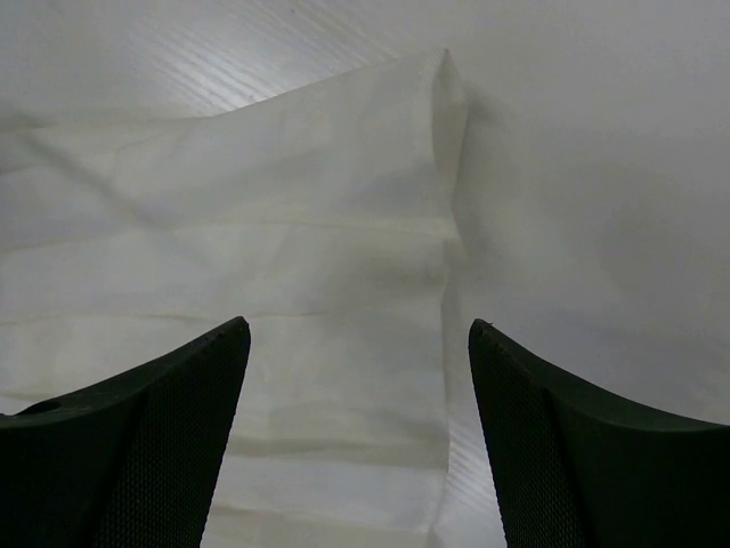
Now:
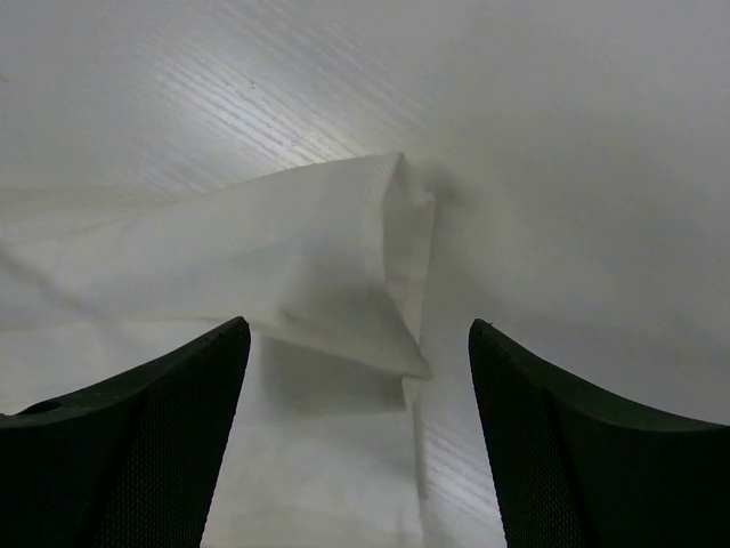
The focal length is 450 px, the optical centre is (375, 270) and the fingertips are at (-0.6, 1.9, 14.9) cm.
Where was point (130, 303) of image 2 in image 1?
[183, 208]
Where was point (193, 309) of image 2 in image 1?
[242, 212]
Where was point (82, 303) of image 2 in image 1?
[139, 209]
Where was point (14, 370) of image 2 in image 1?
[71, 279]
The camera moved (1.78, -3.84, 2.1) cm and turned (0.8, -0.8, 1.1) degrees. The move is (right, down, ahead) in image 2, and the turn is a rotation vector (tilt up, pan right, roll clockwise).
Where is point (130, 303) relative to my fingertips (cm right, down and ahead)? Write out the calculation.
Match in image 1: (183, 208)
Lens distortion: small
With the camera's turn undone = (183, 208) rotated by (-0.8, 0.8, -1.1) degrees = (190, 218)
Parallax in y = 218 - 303 = -85 px
Pixels from centre = 218 - 270 = -52 px
Depth = (focal length * move down - pixels from centre * move ahead) / parallax = (450 * (-3.84) - (-52) * 2.1) / (-85) = (-1728 - (-109.2)) / (-85) = -1618.8 / (-85) = 19.0 cm
Right of the camera = (x - centre x) * depth / focal length = (130 - 375) * 19.0 / 450 = -10.3 cm
Down from the camera = (y - centre y) * depth / focal length = (303 - 270) * 19.0 / 450 = 1.4 cm
Offset = (right, down, depth) - fingertips = (-10.3, 1.4, 19.0) - (-0.6, 1.9, 14.9) = (-9.7, -0.5, 4.1) cm
Would the fingertips close on that exact spot? no
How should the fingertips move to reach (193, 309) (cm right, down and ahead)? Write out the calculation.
Match in image 1: (242, 212)
Lens distortion: small
With the camera's turn undone = (242, 212) rotated by (-0.8, 0.8, -1.1) degrees = (248, 221)
Parallax in y = 221 - 309 = -88 px
Pixels from centre = 221 - 270 = -49 px
Depth = (focal length * move down - pixels from centre * move ahead) / parallax = (450 * (-3.84) - (-49) * 2.1) / (-88) = (-1728 - (-102.9)) / (-88) = -1625.1 / (-88) = 18.5 cm
Right of the camera = (x - centre x) * depth / focal length = (193 - 375) * 18.5 / 450 = -7.5 cm
Down from the camera = (y - centre y) * depth / focal length = (309 - 270) * 18.5 / 450 = 1.6 cm
Offset = (right, down, depth) - fingertips = (-7.5, 1.6, 18.5) - (-0.6, 1.9, 14.9) = (-6.9, -0.3, 3.6) cm
Would the fingertips close on that exact spot? no
